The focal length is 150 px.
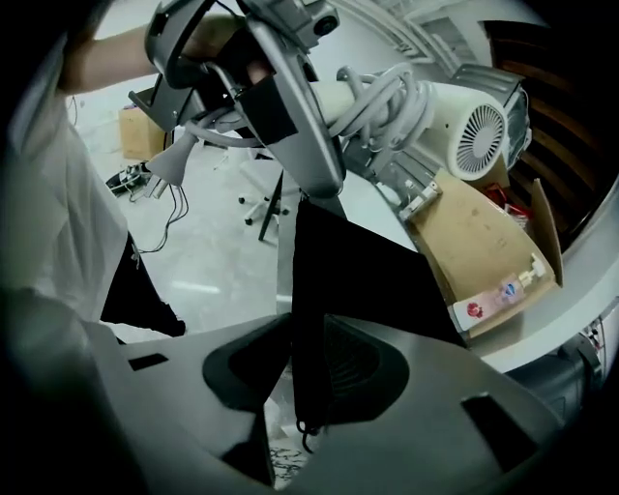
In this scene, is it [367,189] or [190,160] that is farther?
[190,160]

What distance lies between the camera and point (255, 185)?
1008 mm

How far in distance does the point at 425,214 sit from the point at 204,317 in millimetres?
1257

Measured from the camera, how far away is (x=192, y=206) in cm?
114.8

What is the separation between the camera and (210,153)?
1744 millimetres

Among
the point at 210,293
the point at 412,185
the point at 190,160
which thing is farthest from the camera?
the point at 190,160

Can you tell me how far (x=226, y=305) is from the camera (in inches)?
32.47

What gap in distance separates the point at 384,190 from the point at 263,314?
3.231ft

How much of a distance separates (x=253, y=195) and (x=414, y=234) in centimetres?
146.3

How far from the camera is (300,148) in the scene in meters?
0.063

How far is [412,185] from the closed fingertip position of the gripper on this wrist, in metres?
0.496

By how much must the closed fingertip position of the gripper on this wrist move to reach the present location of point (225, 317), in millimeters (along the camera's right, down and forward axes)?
(-523, 401, 678)

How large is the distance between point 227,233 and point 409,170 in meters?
1.432

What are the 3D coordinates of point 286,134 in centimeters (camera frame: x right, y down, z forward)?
(-1.1, -5.0, 5.7)

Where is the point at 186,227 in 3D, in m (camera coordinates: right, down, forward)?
(-1.048, -0.148, 1.008)

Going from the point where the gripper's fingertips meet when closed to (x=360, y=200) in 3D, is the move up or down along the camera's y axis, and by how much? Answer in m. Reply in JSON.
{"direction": "up", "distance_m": 0.183}

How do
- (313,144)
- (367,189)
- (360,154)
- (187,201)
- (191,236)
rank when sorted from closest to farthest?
1. (313,144)
2. (367,189)
3. (191,236)
4. (187,201)
5. (360,154)

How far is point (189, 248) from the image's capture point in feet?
3.035

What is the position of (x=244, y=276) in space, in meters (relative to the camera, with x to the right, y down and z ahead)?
(-0.475, 0.221, 0.981)

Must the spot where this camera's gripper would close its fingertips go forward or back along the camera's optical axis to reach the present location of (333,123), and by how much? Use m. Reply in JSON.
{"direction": "back", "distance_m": 0.034}

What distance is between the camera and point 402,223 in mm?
469

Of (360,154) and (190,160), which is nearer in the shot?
(190,160)

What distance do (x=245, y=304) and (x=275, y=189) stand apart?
757 mm

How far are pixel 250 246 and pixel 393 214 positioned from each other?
102.7cm

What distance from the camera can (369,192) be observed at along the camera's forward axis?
0.514 m

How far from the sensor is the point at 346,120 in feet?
0.231
